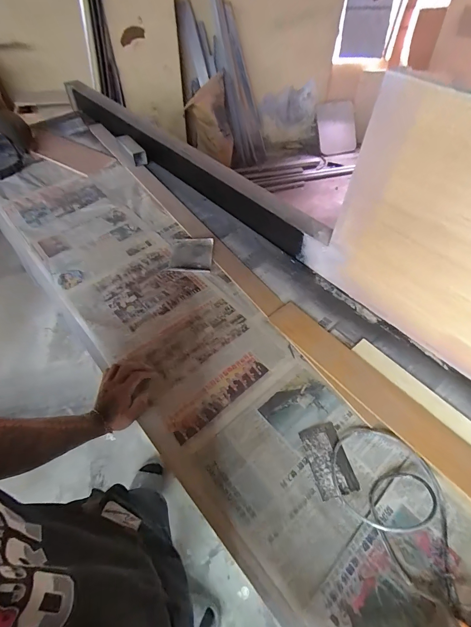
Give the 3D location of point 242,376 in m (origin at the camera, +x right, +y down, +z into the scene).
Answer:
(0.014, 0.134, 0.672)

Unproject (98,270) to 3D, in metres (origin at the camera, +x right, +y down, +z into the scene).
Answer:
(-0.370, -0.116, 0.860)

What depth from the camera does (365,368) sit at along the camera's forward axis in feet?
2.235

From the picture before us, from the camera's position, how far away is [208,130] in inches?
101.71

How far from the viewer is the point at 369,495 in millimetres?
537

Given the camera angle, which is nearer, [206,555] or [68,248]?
[68,248]

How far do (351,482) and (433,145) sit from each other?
573 mm

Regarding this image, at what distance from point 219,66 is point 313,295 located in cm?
228.1

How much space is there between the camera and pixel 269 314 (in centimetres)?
76.7

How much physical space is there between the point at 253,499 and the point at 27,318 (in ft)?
5.897

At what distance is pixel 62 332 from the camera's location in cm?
170.8

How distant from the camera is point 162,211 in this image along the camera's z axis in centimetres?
101.7

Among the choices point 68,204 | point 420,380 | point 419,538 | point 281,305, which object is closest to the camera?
point 419,538

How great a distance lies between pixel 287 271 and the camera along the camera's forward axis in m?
0.863

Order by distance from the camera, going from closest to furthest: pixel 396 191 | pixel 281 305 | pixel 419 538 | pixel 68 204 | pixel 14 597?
pixel 14 597, pixel 419 538, pixel 396 191, pixel 281 305, pixel 68 204

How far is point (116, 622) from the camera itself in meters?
0.291

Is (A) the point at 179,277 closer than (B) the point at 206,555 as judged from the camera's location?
Yes

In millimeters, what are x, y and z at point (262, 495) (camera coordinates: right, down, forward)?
(45, 307, 535)

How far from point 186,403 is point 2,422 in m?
0.298

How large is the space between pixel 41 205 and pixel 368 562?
48.97 inches

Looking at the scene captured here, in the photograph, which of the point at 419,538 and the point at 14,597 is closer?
the point at 14,597

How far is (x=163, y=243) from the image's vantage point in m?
0.928

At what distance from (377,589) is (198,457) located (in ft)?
1.084
